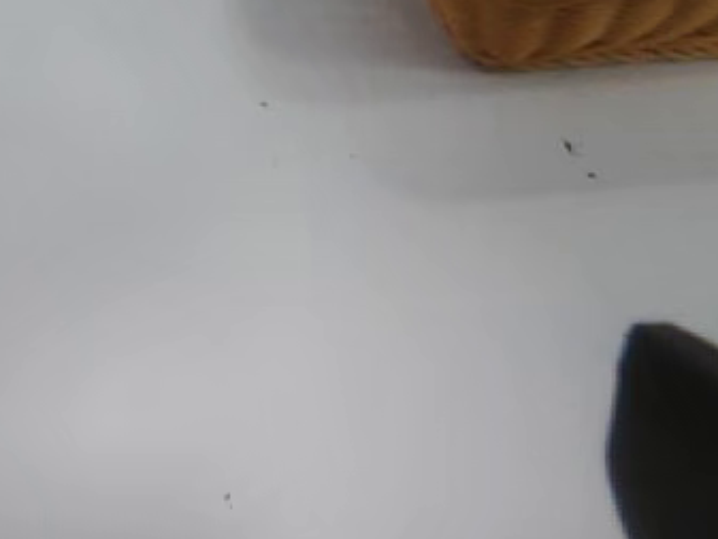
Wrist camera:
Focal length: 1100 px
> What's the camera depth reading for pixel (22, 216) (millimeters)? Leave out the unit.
395
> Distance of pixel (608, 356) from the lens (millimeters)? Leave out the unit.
389
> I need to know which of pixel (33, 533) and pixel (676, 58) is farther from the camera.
pixel (676, 58)
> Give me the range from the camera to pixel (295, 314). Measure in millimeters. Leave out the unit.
381
